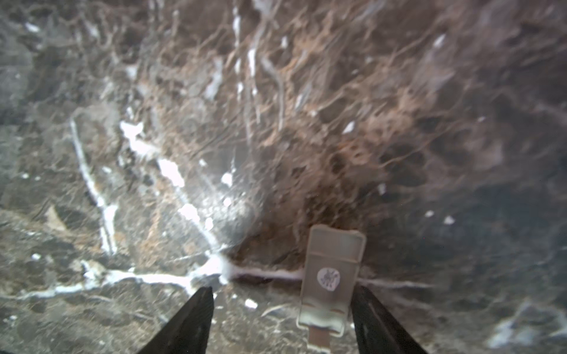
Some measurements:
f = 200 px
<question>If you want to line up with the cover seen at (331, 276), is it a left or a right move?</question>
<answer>Right.</answer>
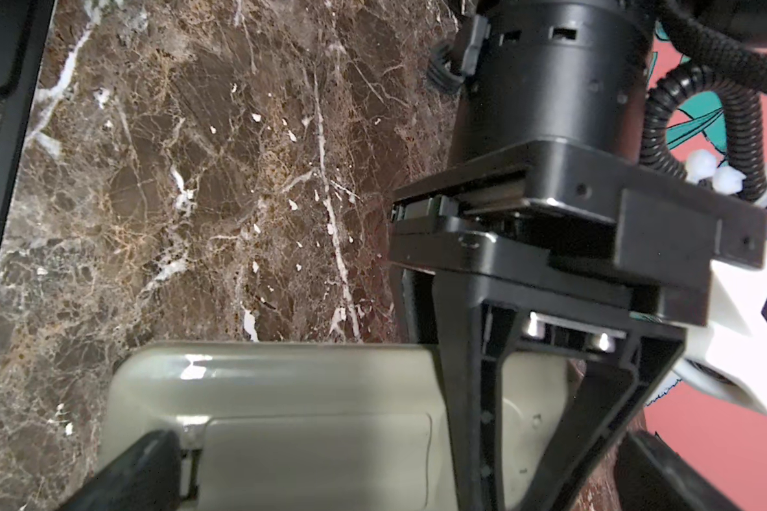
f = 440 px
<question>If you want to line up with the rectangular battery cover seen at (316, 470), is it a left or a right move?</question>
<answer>Left.</answer>
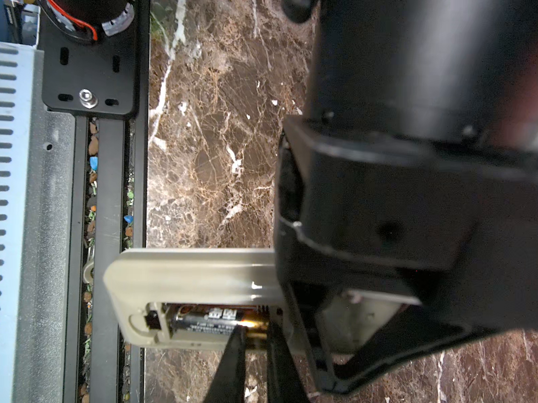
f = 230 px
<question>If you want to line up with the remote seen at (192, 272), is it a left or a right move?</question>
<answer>Left.</answer>
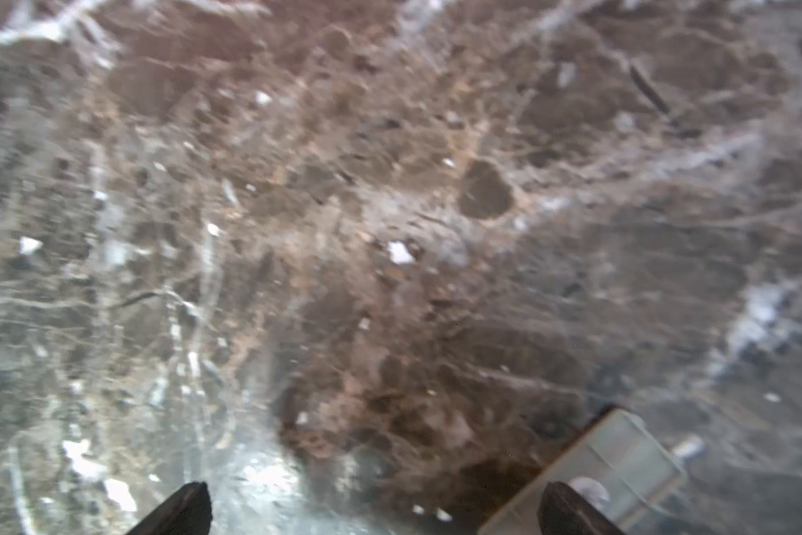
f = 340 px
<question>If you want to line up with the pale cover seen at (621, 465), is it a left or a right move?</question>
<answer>Right.</answer>
